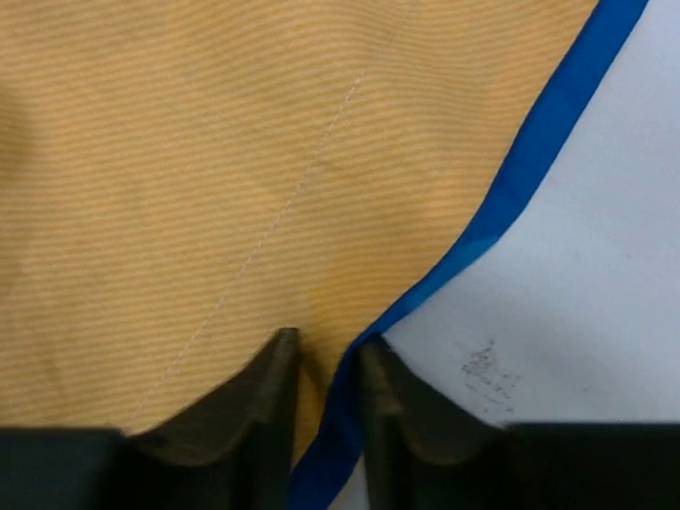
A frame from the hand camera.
Can you tell if the surface at 230,438 is more than 20 centimetres away from the camera? Reply YES or NO.

NO

Work out how far the surface at 638,263 is from the camera's viewpoint. [centimeters]

14.8

Which has the larger distance to the camera, the surface at 170,488 or the surface at 234,95?

surface at 234,95

How far is the surface at 170,488 located from the surface at 638,263? [centimeters]

14.2

What's the length of the vector from the surface at 234,95 to the surface at 7,195? [centimeters]

6.5

If I'm looking through this camera, how far away is the surface at 7,195? [centimeters]

14.1

